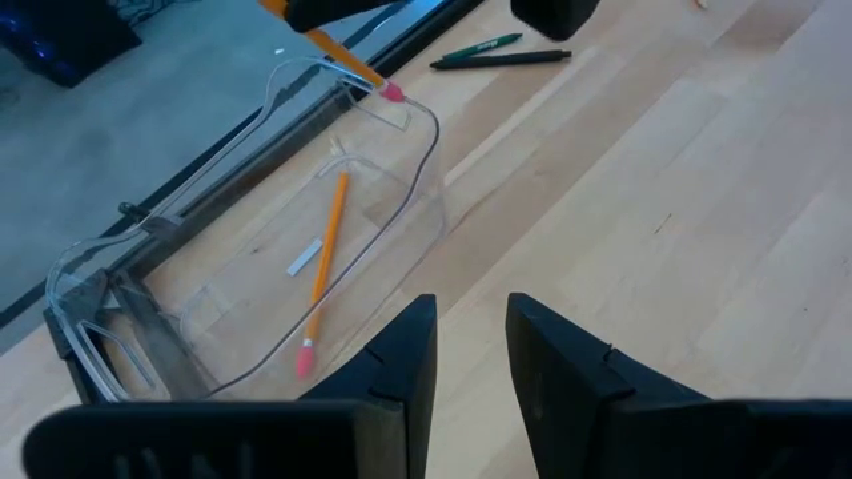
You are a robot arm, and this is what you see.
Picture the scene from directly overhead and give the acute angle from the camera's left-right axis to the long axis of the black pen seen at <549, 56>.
9°
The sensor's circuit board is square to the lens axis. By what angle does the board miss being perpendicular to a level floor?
58°
